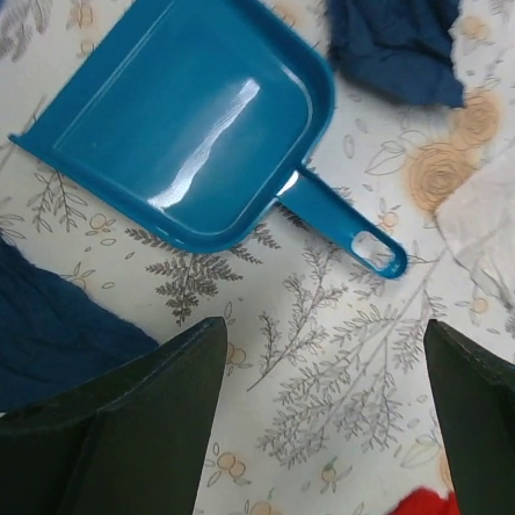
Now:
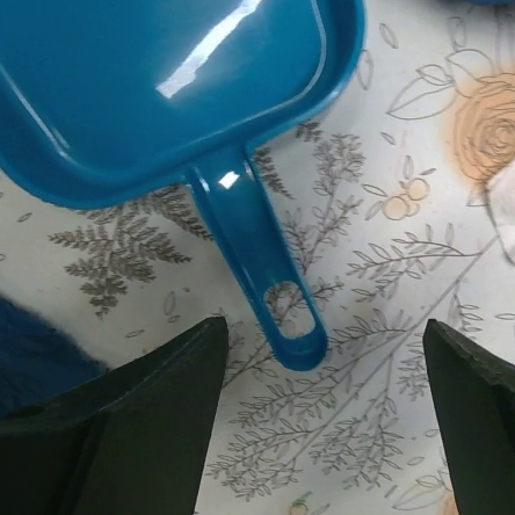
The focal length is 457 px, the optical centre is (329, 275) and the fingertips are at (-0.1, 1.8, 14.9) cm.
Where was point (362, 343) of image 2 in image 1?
[364, 331]
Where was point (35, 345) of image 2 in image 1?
[135, 343]
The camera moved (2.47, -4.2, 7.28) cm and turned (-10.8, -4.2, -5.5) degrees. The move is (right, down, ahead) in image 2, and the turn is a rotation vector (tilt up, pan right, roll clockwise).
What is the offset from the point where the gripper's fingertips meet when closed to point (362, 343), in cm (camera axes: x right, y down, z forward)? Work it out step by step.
In image 1: (364, 331)
Lens distortion: small
Corrected for the turn = (364, 331) rotated by (10.8, 4.2, 5.5) degrees = (396, 249)
Shift in y = 249 - 343 = -94 px
Pixels from centre = 249 - 275 = -26 px
Depth = (focal length * move down - pixels from centre * move ahead) / shift = (457 * (-4.2) - (-26) * 7.28) / (-94) = (-1919.4 - (-189.28)) / (-94) = -1730.12 / (-94) = 18.4 cm
Right of the camera = (x - centre x) * depth / focal length = (362 - 329) * 18.4 / 457 = 1.3 cm
Down from the camera = (y - centre y) * depth / focal length = (343 - 275) * 18.4 / 457 = 2.7 cm
Offset = (right, down, depth) - fingertips = (1.3, 2.7, 18.4) - (-0.1, 1.8, 14.9) = (1.4, 0.9, 3.5) cm
Between the fingers? no
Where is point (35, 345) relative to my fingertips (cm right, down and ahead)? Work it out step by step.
In image 1: (135, 343)
Lens distortion: small
Corrected for the turn = (135, 343) rotated by (10.8, 4.2, 5.5) degrees = (173, 239)
Shift in x = 173 - 35 = 138 px
Pixels from centre = 173 - 329 = -156 px
Depth = (focal length * move right - pixels from centre * move ahead) / shift = (457 * 2.47 - (-156) * 7.28) / 138 = (1128.79 - (-1135.68)) / 138 = 2264.47 / 138 = 16.4 cm
Right of the camera = (x - centre x) * depth / focal length = (35 - 329) * 16.4 / 457 = -10.6 cm
Down from the camera = (y - centre y) * depth / focal length = (345 - 275) * 16.4 / 457 = 2.5 cm
Offset = (right, down, depth) - fingertips = (-10.6, 2.5, 16.4) - (-0.1, 1.8, 14.9) = (-10.5, 0.7, 1.5) cm
Between the fingers? no
